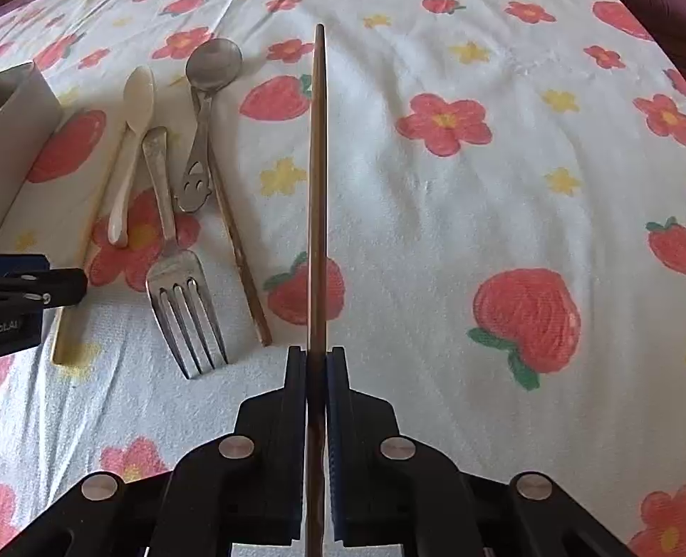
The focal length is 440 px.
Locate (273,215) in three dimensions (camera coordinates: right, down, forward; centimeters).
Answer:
(-3.4, -3.1, 21.2)

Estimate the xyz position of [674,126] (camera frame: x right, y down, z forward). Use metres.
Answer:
(0.229, -0.099, 0.223)

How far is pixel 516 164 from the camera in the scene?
215 mm

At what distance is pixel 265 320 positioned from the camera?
0.182 meters

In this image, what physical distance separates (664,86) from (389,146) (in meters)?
0.236

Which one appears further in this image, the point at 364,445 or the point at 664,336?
the point at 664,336

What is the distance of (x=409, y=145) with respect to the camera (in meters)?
0.228

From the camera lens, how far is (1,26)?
1.704 ft

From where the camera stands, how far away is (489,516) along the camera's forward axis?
6.9cm

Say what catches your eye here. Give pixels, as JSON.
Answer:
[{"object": "long reddish-brown chopstick", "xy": [316, 187]}]

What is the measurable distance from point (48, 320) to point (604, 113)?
1.151 feet

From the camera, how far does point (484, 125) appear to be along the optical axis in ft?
0.762

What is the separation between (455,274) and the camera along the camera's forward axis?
0.612 ft

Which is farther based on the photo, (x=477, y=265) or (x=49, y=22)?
(x=49, y=22)

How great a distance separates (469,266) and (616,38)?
0.281 meters

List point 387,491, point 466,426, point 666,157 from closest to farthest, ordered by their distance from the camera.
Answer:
point 387,491, point 466,426, point 666,157

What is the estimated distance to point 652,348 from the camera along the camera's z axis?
0.158 metres

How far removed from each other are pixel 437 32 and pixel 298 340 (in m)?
0.254
